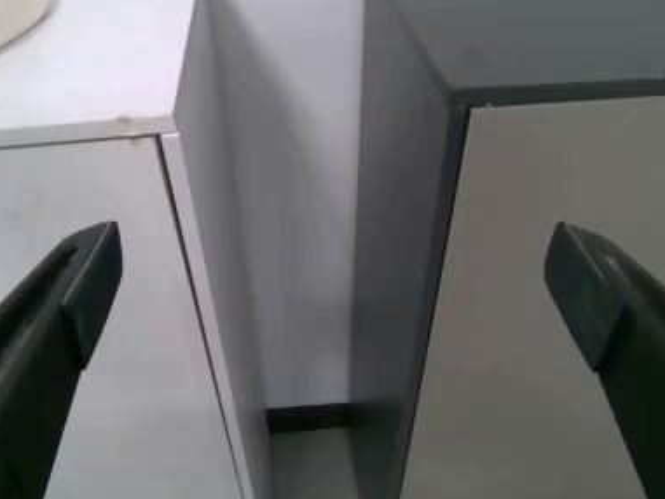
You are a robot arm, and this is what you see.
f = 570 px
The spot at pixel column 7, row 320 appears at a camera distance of 8.7cm.
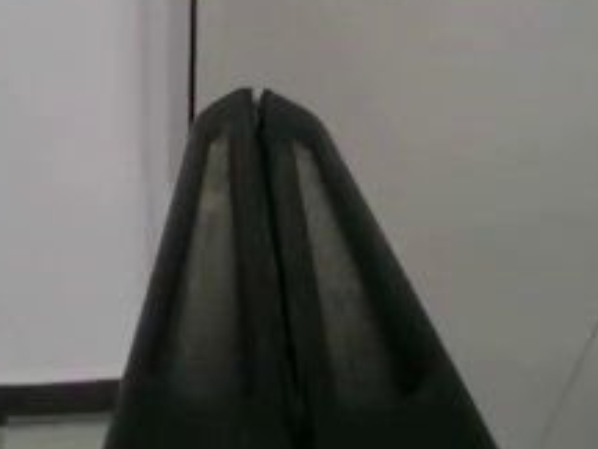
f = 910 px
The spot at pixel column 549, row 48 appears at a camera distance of 43.7cm.
